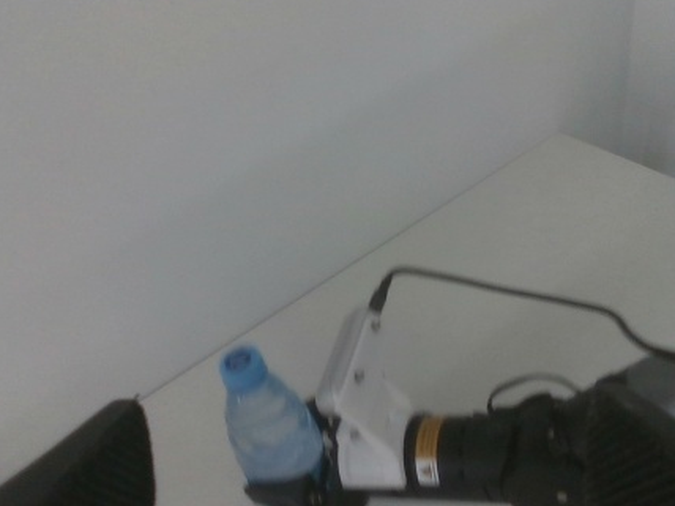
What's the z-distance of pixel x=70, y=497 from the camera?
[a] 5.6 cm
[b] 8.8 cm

b

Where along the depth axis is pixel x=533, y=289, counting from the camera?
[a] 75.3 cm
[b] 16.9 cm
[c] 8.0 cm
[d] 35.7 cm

a

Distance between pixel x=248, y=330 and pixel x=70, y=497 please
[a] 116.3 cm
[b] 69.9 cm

b

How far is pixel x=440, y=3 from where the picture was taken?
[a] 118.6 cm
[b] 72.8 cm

b

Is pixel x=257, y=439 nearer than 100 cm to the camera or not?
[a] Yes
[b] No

a

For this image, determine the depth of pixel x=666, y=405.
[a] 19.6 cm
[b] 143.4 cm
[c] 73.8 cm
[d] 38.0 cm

d

